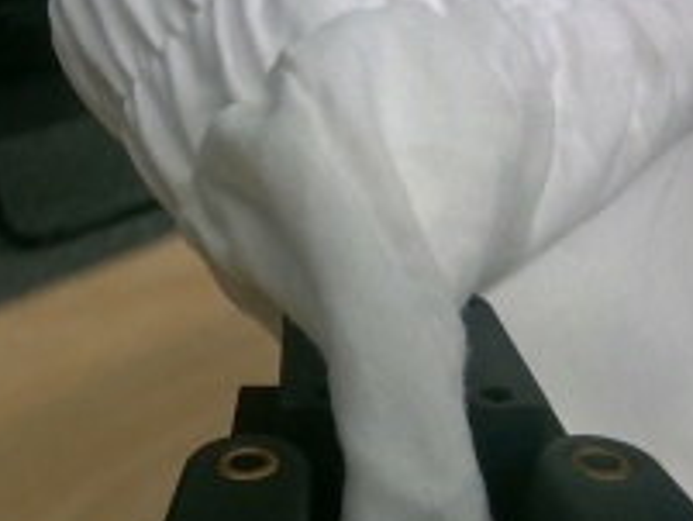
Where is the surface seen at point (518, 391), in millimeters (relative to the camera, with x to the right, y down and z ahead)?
(20, 15, 85)

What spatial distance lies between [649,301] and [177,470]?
0.221m

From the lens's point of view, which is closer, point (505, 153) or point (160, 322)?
point (505, 153)

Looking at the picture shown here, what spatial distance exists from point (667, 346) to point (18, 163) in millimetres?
1543

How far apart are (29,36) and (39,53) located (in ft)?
0.337

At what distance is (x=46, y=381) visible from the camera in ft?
1.132

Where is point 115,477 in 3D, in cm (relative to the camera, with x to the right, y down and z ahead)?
(-9.9, 9.3, 31.0)

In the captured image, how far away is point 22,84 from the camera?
68.19 inches

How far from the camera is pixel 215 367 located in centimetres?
36.3

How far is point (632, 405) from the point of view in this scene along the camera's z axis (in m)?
0.160

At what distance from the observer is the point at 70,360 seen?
356 mm

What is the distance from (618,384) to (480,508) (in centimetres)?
9.6

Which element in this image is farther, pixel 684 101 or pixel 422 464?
pixel 684 101

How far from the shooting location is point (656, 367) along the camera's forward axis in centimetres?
16.5

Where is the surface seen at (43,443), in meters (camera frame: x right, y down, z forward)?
(-0.134, 0.081, 0.319)

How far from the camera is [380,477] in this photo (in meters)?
0.076

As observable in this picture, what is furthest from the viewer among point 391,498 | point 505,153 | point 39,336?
point 39,336

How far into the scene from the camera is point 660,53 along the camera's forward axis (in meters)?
0.148

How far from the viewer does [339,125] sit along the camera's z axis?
0.315ft

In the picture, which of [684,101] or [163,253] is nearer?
[684,101]

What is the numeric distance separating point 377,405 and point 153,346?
307 millimetres

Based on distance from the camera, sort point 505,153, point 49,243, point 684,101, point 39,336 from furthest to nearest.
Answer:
point 49,243 → point 39,336 → point 684,101 → point 505,153
